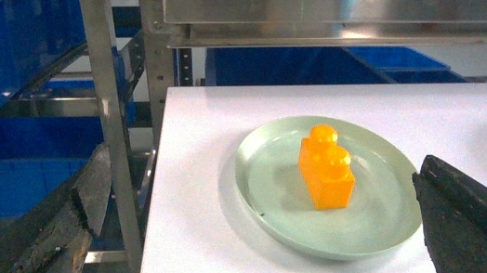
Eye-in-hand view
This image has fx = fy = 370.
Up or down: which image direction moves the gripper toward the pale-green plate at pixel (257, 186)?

Down

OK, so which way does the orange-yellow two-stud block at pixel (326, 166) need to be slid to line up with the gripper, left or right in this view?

Left

